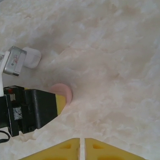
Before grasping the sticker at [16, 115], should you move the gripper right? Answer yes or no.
no
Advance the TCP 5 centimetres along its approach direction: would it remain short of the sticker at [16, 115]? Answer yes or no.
yes
